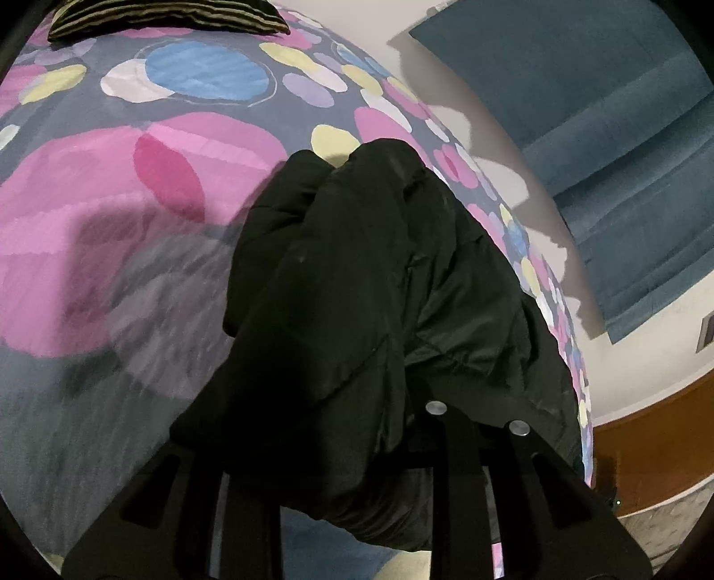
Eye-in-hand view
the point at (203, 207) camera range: 0.125 m
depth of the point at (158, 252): 0.100 m
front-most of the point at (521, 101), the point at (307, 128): The point at (307, 128)
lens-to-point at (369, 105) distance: 0.360 m
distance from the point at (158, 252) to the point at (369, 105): 0.390 m
